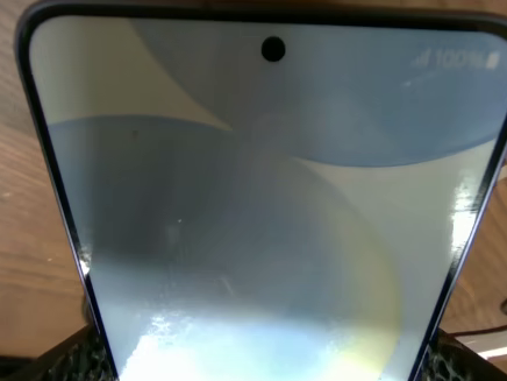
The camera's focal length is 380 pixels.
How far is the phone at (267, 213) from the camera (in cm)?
6.8
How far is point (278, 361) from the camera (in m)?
0.088
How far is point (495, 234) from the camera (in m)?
0.226
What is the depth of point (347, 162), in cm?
6.3
